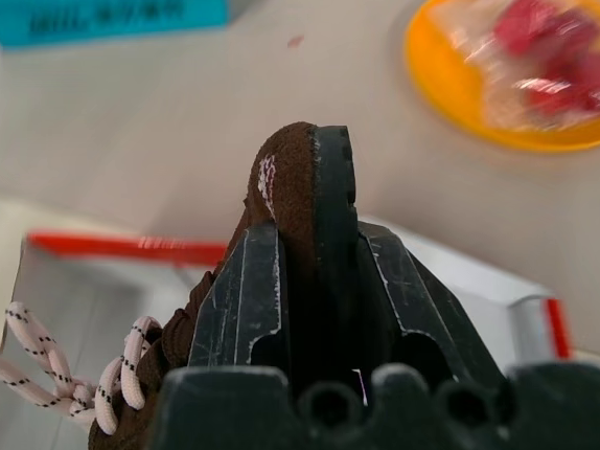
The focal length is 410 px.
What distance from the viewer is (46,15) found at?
33.6 centimetres

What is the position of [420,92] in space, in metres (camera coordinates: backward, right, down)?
(-0.333, 0.097, -0.107)

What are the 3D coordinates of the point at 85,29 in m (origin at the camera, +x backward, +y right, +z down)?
(-0.354, -0.192, -0.174)

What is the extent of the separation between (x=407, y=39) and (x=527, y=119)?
119 mm

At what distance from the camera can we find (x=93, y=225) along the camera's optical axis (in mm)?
281

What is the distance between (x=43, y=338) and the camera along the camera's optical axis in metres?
0.120

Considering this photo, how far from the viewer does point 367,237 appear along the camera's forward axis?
8.5 cm

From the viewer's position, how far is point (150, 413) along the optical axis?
10.0 cm

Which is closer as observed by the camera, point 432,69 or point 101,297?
point 101,297

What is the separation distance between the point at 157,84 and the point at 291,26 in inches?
5.19

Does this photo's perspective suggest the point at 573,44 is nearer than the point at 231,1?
Yes

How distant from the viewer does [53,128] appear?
321mm

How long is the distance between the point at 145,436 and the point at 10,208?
266mm

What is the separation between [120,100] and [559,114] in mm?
334

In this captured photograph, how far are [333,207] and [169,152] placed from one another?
0.252 meters

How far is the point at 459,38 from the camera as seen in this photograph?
33.1cm

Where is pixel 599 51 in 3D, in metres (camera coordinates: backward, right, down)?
(-0.300, 0.215, -0.124)

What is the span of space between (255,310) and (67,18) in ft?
1.280

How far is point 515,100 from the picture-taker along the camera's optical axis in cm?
29.9

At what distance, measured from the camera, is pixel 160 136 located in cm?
31.6
